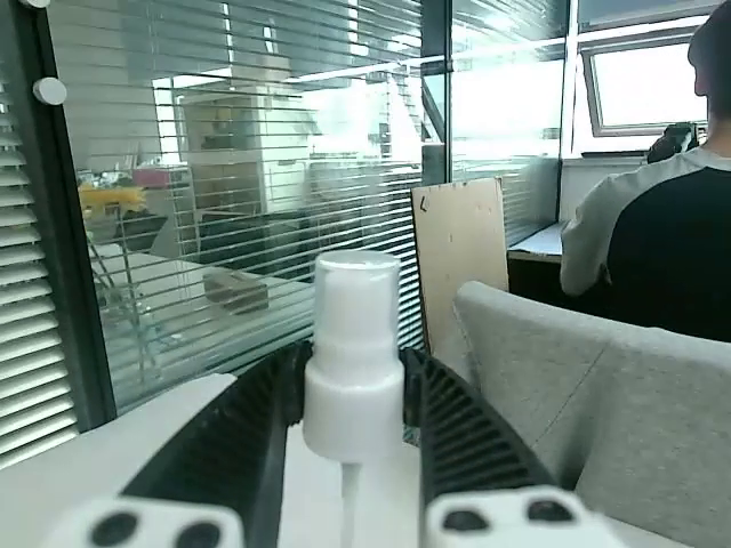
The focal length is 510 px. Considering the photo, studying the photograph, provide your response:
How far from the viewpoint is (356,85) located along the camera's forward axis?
1.02 metres

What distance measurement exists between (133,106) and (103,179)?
0.10m

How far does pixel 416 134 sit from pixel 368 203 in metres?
0.23

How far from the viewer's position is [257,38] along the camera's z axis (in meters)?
0.82

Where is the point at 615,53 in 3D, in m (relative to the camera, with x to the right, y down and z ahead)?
(0.921, -0.848, 1.980)

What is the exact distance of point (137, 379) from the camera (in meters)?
0.72

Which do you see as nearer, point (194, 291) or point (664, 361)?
point (664, 361)

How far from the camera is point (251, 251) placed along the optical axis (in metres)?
0.86

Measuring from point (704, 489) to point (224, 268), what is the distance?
0.67m

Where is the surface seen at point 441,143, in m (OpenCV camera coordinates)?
(0.167, -0.328, 1.286)

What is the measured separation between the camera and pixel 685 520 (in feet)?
1.47

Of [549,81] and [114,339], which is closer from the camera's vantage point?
[114,339]

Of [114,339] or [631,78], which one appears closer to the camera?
[114,339]

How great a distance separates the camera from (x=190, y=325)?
78.3cm

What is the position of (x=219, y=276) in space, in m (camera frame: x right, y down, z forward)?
(-0.245, 0.004, 0.815)

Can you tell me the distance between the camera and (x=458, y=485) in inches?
3.30

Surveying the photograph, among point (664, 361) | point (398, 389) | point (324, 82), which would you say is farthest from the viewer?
point (324, 82)

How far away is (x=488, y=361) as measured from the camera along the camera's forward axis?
1.723 ft

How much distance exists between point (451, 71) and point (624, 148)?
3.524 ft

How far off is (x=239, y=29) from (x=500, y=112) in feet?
3.09

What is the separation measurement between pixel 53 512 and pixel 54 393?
16.1cm

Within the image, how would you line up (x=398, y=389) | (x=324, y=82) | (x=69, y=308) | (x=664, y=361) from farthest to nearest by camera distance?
(x=324, y=82) > (x=69, y=308) > (x=664, y=361) > (x=398, y=389)

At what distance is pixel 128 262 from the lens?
698 millimetres
